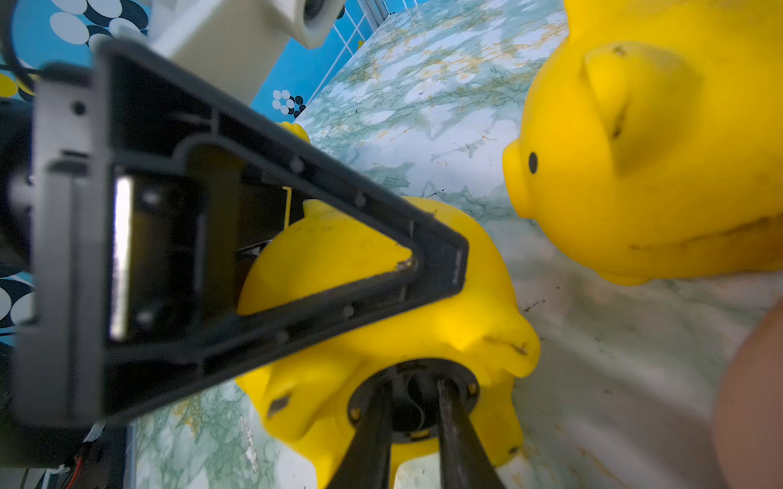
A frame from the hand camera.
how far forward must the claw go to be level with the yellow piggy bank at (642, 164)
1.4 cm
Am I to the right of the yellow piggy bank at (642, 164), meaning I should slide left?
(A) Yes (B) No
(B)
